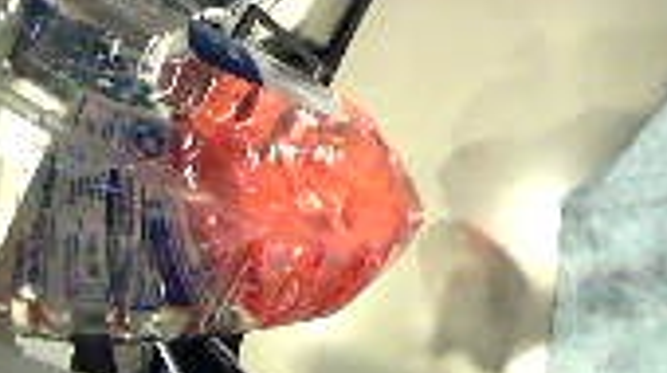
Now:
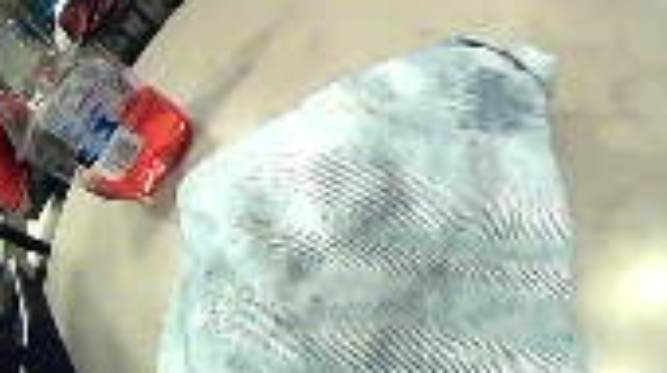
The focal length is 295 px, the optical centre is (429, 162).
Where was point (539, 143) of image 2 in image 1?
out of view
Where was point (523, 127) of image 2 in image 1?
out of view
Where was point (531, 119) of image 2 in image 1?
out of view
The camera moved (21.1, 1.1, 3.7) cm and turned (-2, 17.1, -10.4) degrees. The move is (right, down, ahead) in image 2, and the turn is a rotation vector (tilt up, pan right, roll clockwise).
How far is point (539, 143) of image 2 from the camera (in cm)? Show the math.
In image 1: out of view, so can't triangulate
Estimated depth ≈ 15.5 cm
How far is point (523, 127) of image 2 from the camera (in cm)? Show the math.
In image 1: out of view, so can't triangulate
Estimated depth ≈ 16.1 cm
